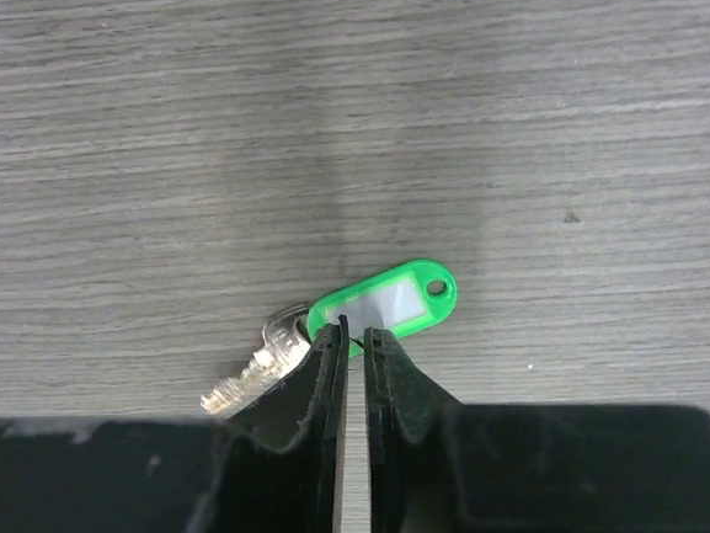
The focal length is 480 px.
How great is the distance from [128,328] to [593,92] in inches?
6.22

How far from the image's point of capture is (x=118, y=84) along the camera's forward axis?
13.2cm

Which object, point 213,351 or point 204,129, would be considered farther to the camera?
point 213,351

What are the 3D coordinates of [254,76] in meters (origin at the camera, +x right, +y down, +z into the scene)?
(-0.027, -0.050, 0.129)

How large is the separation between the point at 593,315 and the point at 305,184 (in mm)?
98

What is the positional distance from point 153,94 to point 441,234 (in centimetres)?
8.9

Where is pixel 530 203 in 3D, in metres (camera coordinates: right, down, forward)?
(0.050, -0.018, 0.136)

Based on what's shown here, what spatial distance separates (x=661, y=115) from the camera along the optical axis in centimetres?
12.4

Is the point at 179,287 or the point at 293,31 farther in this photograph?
the point at 179,287

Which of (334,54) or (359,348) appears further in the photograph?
(359,348)

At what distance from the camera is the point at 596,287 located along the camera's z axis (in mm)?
145

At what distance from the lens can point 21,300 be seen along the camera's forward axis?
0.534 feet

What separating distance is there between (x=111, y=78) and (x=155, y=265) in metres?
0.06

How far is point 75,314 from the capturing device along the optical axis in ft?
0.54

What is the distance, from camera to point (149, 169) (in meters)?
0.14

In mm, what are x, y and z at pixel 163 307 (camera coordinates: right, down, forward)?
(-63, 13, 159)

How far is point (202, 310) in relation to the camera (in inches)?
6.24

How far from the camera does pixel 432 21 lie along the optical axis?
0.12 metres

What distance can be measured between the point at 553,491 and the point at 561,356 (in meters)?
0.14

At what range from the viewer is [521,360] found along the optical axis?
15.7 centimetres

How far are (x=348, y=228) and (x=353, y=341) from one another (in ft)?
0.12
